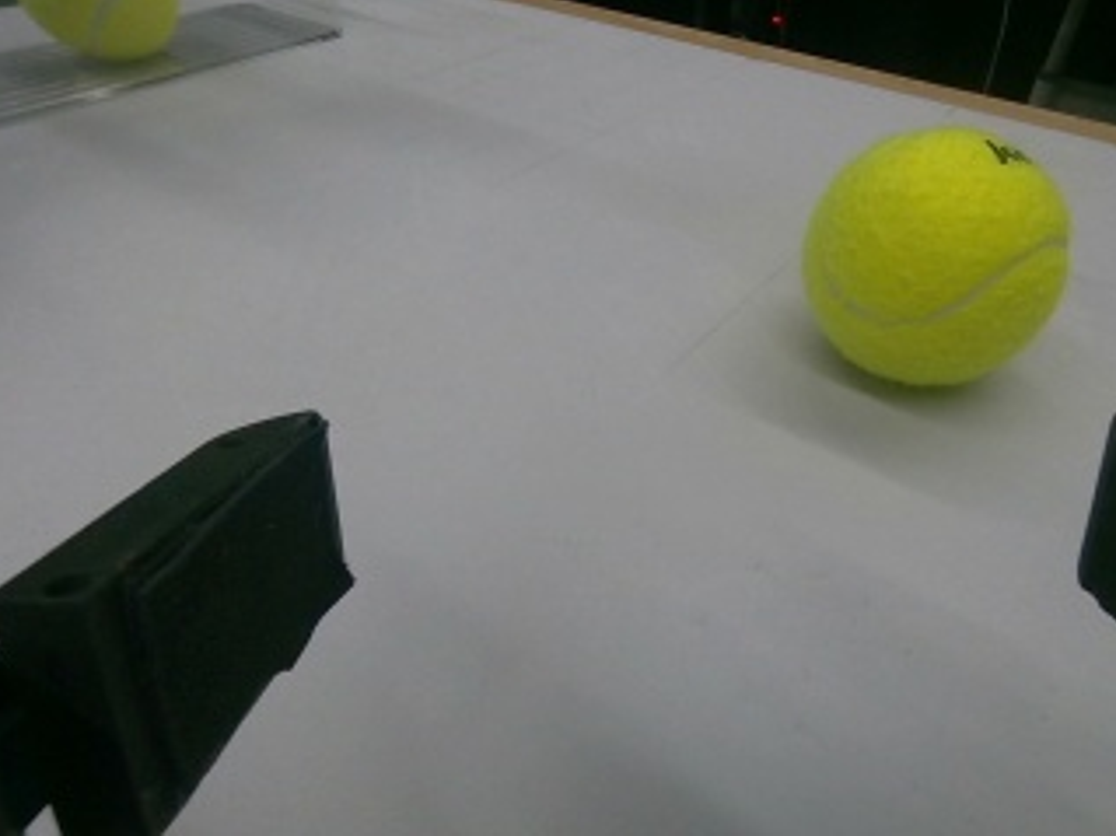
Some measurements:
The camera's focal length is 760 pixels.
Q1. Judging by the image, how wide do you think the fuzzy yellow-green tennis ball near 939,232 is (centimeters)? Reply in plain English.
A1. Close to 6.0 centimetres.

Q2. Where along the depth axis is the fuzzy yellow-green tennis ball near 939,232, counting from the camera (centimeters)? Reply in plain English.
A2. Close to 17.0 centimetres.

